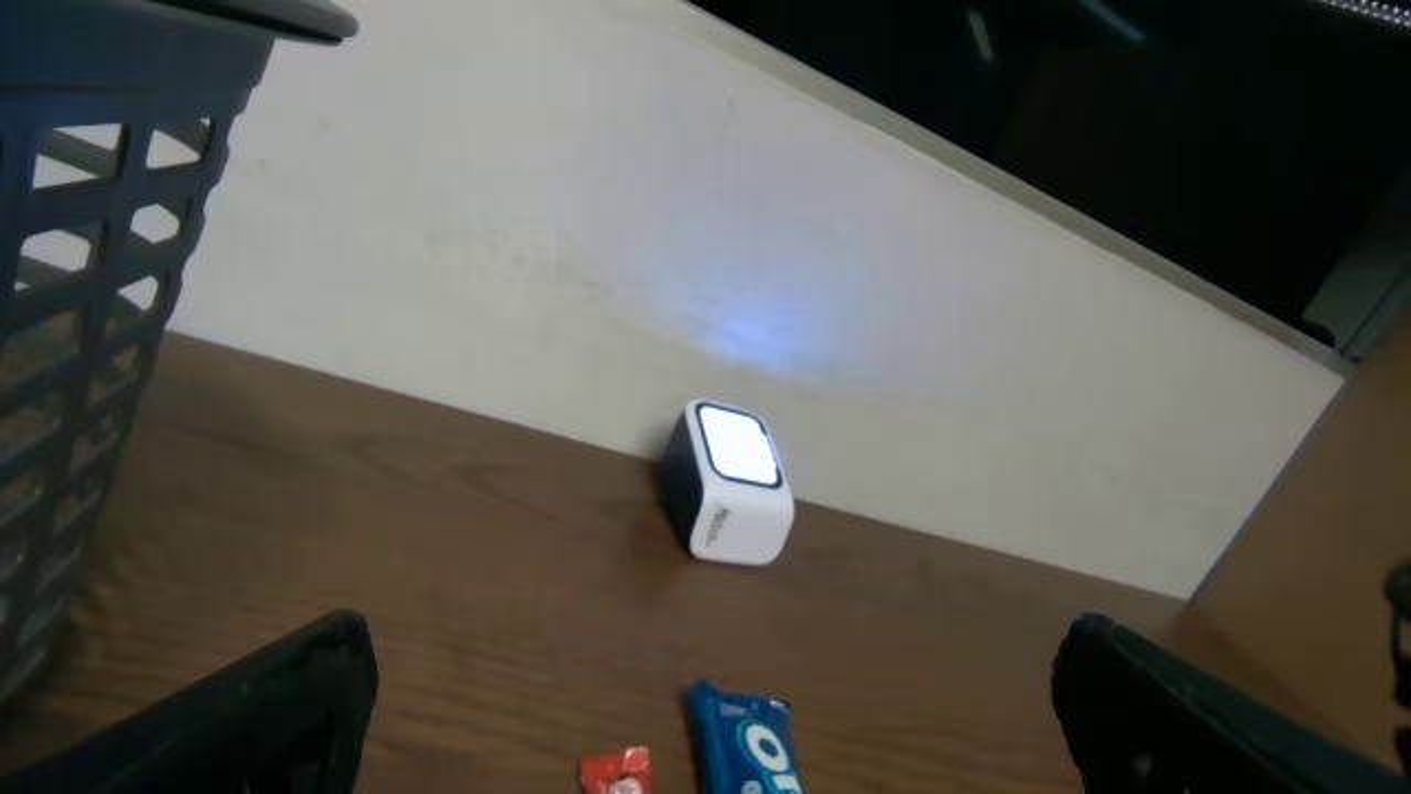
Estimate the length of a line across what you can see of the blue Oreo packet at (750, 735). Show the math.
Physical span ≈ 5.1 cm
Edges: (697, 745), (788, 729)
Apparent span = √((788 − 697)² + (745 − 729)²) = 92 px
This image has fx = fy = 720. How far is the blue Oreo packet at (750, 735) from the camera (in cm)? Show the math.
Depth = focal length × physical span ÷ apparent span = 720 × 5.1 ÷ 92 = 39.9 cm
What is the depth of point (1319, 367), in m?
0.849
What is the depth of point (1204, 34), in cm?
69.7
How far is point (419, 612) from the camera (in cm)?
39.0
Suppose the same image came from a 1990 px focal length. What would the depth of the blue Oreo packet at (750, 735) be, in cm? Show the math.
Depth = focal length × physical span ÷ apparent span = 1990 × 5.1 ÷ 92 = 110.3 cm
